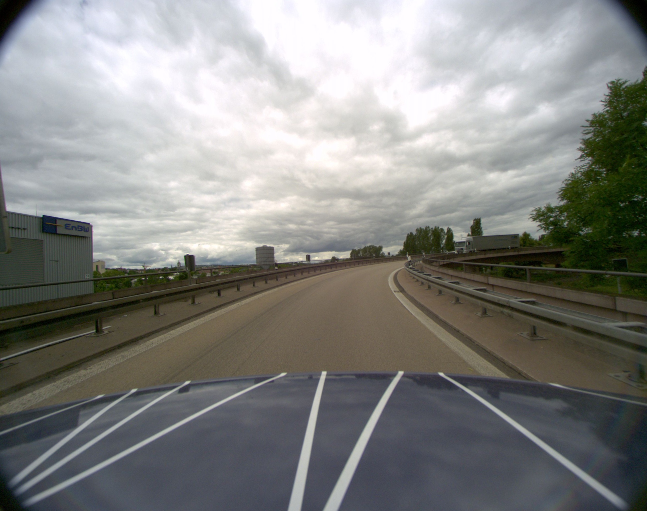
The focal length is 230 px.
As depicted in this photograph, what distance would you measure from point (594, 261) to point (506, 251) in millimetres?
46844

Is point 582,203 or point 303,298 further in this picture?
point 303,298

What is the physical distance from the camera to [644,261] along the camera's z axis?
12.3ft

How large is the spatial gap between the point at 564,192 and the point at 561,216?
0.71 m

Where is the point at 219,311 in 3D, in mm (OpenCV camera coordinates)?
(-3187, 1613, 6860)

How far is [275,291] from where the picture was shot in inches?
423

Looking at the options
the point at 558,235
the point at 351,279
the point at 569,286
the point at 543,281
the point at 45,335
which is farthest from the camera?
the point at 543,281

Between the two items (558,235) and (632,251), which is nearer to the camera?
(632,251)

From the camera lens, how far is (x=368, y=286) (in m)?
11.7

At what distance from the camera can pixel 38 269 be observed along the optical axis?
26.0m

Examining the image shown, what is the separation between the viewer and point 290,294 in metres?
9.78

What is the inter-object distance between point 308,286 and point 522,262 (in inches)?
2888

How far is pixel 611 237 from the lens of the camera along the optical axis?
13.1ft

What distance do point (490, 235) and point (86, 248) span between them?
2764 inches

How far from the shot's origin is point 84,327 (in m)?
3.84

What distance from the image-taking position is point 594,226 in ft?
16.4

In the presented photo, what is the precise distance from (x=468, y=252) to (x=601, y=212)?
3935cm

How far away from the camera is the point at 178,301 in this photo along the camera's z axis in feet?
19.6

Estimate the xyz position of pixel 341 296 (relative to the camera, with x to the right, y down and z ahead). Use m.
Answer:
(0.66, 1.50, 8.88)

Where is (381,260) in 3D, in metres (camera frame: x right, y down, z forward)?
(9.62, 0.46, 38.56)

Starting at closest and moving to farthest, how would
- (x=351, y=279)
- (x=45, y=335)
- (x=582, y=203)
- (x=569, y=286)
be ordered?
(x=45, y=335), (x=582, y=203), (x=351, y=279), (x=569, y=286)

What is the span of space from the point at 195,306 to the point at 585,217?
33.2ft

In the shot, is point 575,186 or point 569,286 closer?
point 575,186
